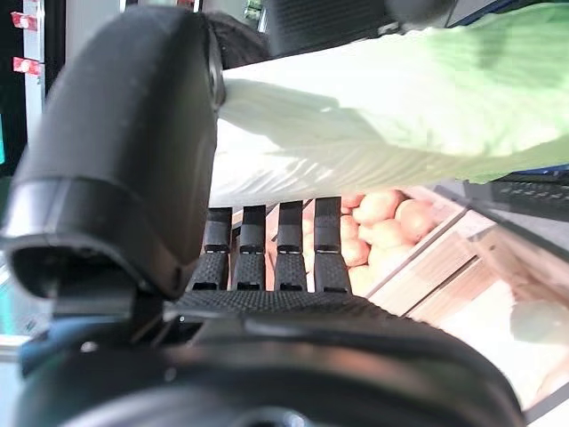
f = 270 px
Input: Distance of pixel [92, 329] from camera < 2 cm?
Output: No.
Input: Could you check if pixel [91, 336] is closer to the camera than 3 cm?
Output: No.
